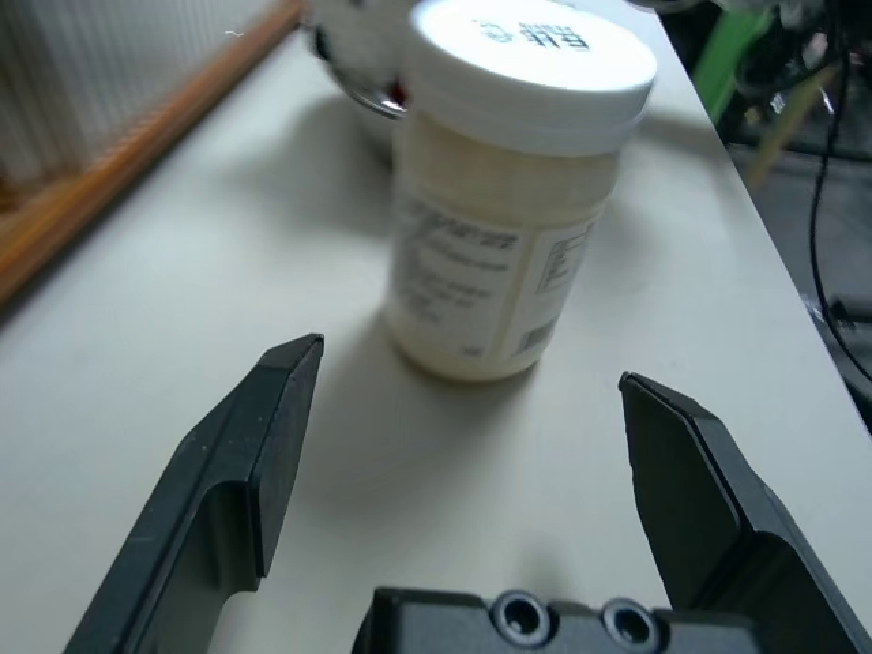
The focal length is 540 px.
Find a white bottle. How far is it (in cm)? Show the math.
Location: (510, 203)
Endpoints: (396, 178), (607, 201)
Apparent size = sqrt((607 - 396)^2 + (201 - 178)^2) = 212 px
True size ≈ 5.4 cm
Depth = focal length * true size / apparent size = 540 * 5.4 / 212 = 13.8 cm
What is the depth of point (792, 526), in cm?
7.0
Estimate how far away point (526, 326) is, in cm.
15.4
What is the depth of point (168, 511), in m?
0.064
